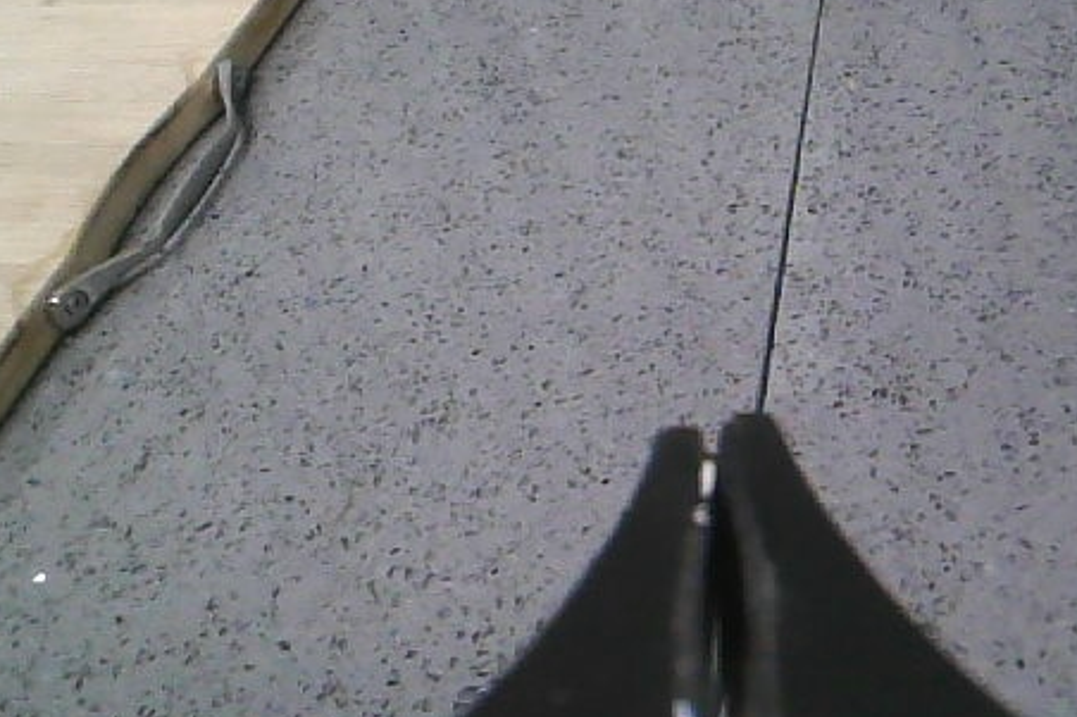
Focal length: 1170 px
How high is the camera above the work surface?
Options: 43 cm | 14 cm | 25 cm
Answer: 25 cm
